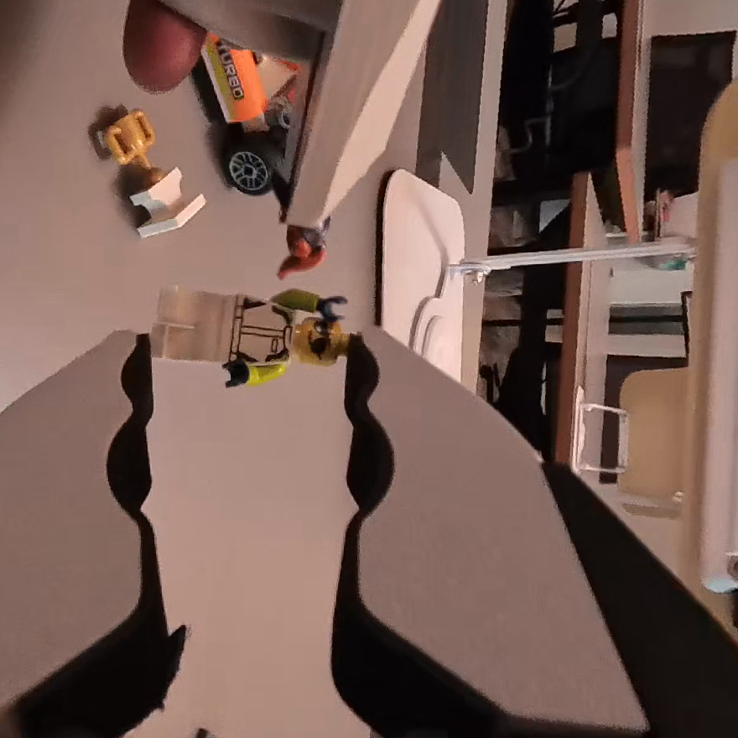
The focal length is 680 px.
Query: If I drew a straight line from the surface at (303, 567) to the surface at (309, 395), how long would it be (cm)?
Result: 7.9 cm or so.
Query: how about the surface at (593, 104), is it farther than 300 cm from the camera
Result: Nope
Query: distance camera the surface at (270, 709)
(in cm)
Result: The camera is 28.2 cm from the surface at (270, 709).
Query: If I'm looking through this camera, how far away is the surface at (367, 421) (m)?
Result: The camera is 0.102 m from the surface at (367, 421).
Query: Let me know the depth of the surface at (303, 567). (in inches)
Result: Depth: 12.0 in.
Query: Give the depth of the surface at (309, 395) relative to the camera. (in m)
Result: Somewhere near 0.306 m.
